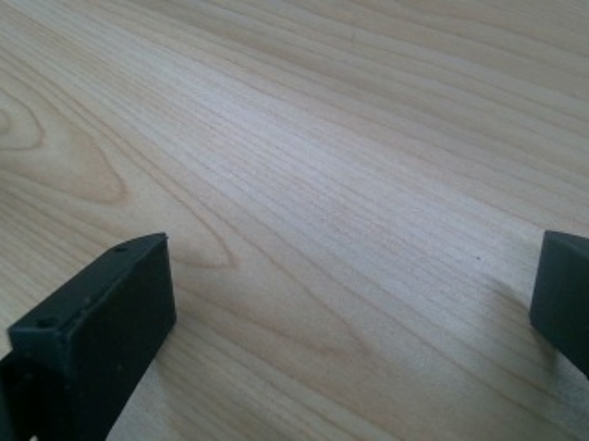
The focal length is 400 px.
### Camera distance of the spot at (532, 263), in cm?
8.9 centimeters.

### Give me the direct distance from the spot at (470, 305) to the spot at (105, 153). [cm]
9.8 centimeters.

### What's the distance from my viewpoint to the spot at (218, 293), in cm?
8.9 centimeters.

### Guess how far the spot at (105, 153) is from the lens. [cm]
10.8 centimeters.

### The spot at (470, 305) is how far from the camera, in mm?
85 millimeters.

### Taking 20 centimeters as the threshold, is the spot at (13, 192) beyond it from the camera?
No.

